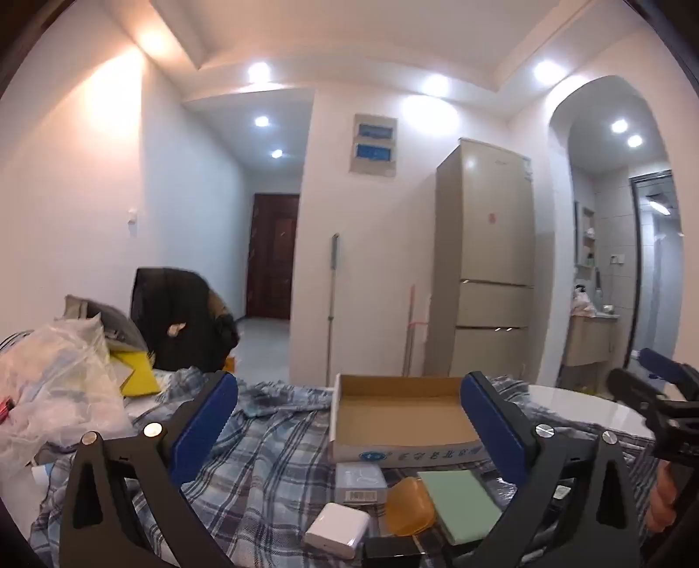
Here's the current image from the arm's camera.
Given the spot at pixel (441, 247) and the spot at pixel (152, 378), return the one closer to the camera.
The nearer to the camera, of the spot at pixel (441, 247) and the spot at pixel (152, 378), is the spot at pixel (152, 378).
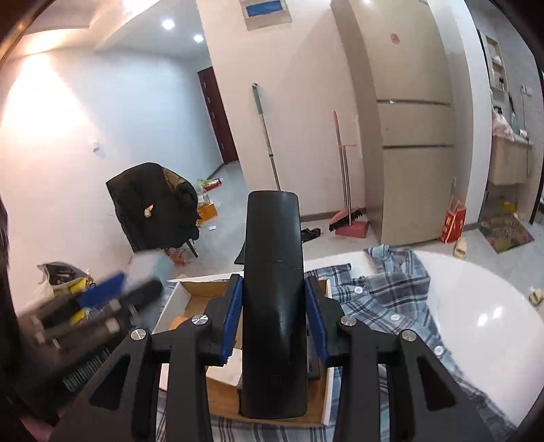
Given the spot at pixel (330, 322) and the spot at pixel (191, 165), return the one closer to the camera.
The nearer to the camera, of the spot at pixel (330, 322) and the spot at pixel (191, 165), is the spot at pixel (330, 322).
